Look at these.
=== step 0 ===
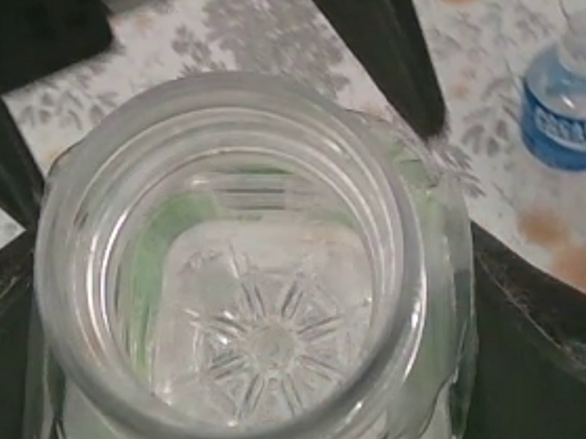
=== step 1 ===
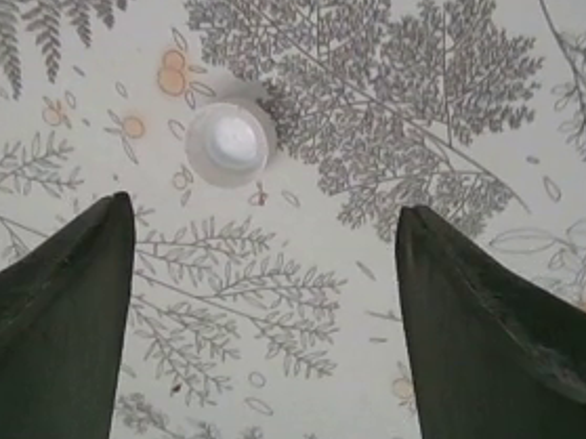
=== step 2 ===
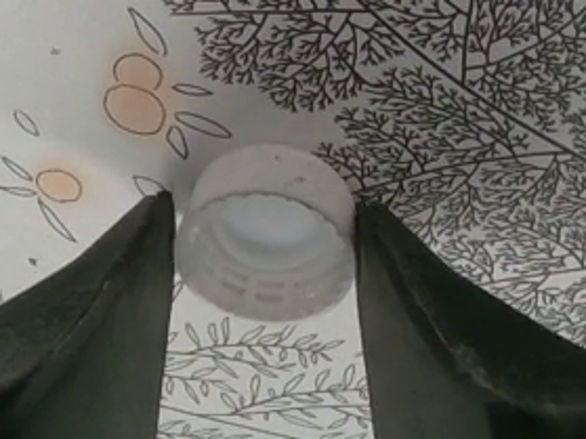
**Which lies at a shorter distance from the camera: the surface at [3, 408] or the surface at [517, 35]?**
surface at [3, 408]

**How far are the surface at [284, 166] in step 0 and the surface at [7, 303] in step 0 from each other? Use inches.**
1.6

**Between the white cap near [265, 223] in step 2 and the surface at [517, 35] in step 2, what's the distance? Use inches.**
2.0

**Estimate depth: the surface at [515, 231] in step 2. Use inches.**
6.0

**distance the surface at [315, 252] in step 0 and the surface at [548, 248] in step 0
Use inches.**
17.3

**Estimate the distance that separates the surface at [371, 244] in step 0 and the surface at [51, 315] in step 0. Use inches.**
1.6

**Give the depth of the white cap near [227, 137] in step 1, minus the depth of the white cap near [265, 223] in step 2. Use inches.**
5.4

